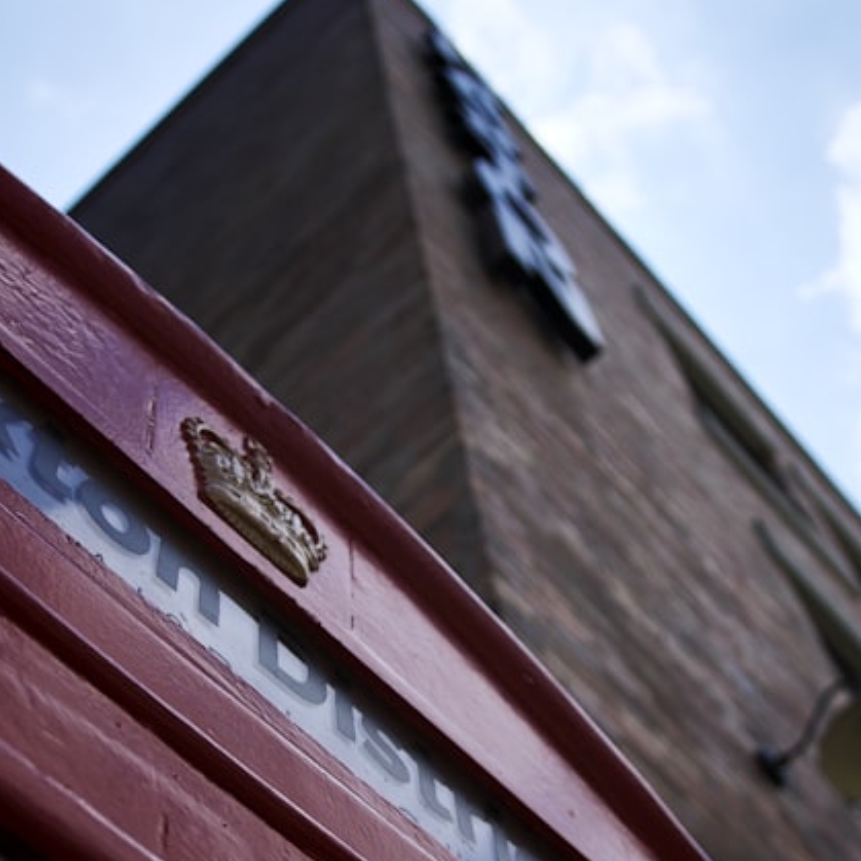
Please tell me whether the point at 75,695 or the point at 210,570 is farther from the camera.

the point at 210,570

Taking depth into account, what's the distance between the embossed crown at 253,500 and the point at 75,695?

about 23.3 centimetres

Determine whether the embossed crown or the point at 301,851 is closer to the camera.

the point at 301,851

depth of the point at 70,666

about 83.3 centimetres

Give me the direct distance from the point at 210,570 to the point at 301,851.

about 19.0 centimetres

